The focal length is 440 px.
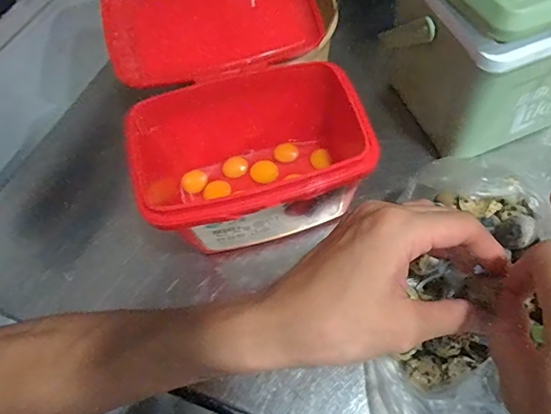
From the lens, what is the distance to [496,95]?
0.30 meters

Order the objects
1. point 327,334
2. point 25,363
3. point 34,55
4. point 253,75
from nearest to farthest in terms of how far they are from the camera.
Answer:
point 327,334 → point 25,363 → point 253,75 → point 34,55

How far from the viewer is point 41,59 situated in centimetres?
44.9

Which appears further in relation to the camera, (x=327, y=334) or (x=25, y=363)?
(x=25, y=363)

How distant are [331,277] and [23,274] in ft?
1.24

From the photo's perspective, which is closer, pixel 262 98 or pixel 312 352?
pixel 312 352

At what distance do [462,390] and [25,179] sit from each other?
1.401ft

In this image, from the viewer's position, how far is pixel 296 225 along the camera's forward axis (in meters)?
0.34

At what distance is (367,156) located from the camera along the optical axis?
287 mm

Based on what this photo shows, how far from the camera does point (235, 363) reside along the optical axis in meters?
0.24

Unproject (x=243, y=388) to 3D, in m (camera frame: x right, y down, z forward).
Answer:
(-0.020, 0.128, 0.308)

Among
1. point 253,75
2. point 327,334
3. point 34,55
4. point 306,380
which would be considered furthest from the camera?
point 34,55

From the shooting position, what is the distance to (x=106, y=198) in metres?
0.51

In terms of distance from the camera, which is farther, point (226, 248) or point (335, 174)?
point (226, 248)

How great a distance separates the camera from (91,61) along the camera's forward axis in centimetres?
49.6

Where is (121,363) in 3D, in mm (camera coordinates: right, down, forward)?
(-84, 89, 258)

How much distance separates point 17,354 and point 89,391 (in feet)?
0.15

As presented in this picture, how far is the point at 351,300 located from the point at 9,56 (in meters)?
0.37

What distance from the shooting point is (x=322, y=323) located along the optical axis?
222 mm

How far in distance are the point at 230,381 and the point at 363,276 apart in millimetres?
150

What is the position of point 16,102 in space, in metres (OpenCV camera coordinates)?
(-0.230, -0.092, 0.445)

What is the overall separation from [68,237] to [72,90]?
152mm

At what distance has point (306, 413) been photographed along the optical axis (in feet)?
0.96
